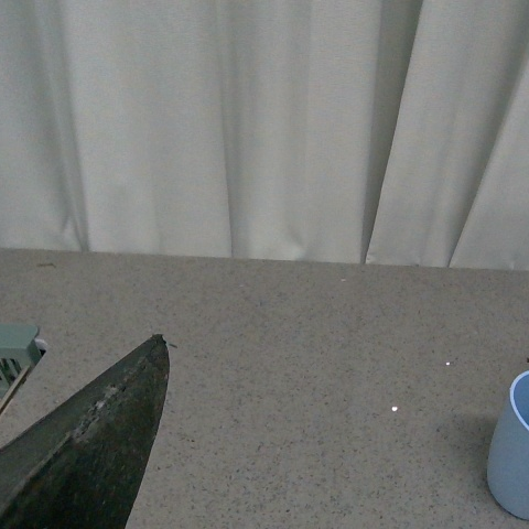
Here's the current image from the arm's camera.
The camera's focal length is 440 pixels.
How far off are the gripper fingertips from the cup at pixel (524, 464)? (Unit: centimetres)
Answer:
28
